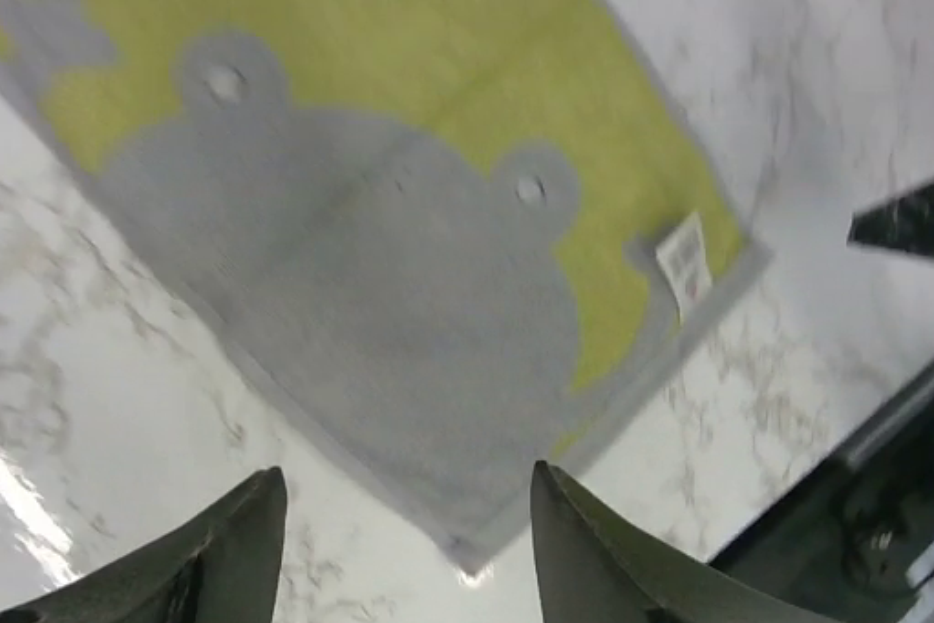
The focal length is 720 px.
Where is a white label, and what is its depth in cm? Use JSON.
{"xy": [680, 254], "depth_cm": 36.9}
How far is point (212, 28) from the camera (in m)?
0.280
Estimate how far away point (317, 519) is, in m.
0.308
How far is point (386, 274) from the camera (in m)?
0.312
